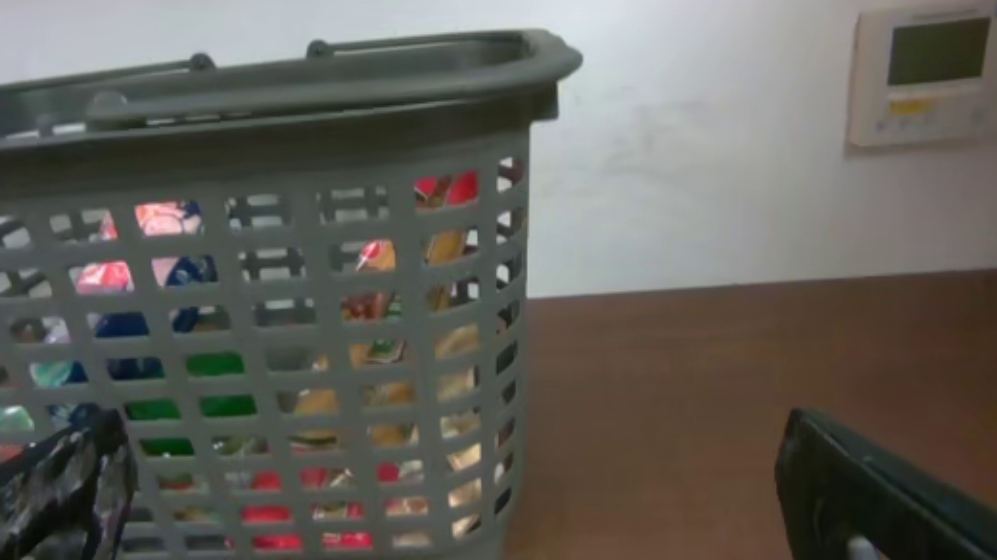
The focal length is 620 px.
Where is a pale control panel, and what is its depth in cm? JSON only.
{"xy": [936, 62], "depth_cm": 55.4}
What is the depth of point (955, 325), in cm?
53.2
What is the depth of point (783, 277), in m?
0.640
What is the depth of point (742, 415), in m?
0.452
